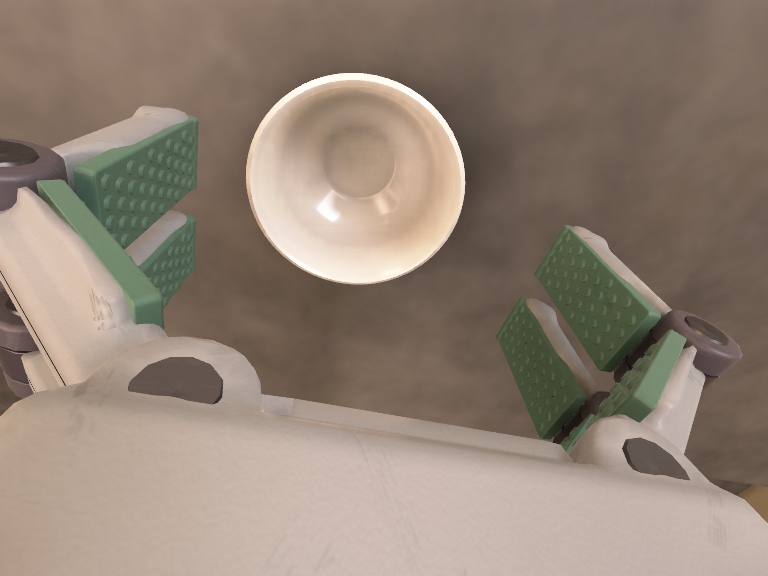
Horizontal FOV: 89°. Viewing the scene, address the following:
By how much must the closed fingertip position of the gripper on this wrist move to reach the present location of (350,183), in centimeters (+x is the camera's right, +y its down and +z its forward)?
(-1.2, -3.5, 5.1)

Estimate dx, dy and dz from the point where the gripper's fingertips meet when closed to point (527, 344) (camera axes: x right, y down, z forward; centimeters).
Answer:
(5.1, 3.3, 0.3)

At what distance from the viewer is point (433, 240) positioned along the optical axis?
15.7 centimetres

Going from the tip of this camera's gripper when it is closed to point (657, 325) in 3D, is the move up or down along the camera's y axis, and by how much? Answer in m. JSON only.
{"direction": "down", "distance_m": 0.022}

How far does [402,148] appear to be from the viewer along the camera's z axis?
6.61 inches

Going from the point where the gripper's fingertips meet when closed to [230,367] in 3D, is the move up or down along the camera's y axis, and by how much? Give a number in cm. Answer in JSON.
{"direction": "down", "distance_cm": 2.2}

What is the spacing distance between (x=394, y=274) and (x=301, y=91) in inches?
3.00

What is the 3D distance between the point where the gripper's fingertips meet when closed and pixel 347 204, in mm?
62

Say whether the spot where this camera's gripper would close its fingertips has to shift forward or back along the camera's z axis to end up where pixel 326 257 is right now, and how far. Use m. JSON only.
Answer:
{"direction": "forward", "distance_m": 0.040}

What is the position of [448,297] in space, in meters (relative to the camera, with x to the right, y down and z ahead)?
(0.038, 0.006, 0.227)

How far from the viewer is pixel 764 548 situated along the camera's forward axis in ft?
0.132

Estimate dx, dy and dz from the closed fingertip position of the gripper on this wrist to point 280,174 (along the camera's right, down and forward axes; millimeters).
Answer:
(-40, -33, 31)

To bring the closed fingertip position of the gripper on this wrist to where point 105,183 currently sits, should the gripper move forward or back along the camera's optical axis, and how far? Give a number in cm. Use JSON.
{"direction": "back", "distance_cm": 5.9}

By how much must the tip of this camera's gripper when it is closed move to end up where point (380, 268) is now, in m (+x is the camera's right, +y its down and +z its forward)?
(0.002, 0.005, 0.039)

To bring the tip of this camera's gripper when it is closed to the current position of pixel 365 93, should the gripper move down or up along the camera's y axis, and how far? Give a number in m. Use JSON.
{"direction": "up", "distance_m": 0.060}

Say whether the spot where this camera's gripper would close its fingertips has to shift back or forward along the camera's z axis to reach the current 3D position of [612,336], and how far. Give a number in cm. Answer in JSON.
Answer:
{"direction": "back", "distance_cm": 3.1}

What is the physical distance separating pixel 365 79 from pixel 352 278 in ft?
0.247

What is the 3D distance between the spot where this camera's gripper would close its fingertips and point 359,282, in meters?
0.039

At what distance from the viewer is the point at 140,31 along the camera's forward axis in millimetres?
149

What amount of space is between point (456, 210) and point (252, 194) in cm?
7.6
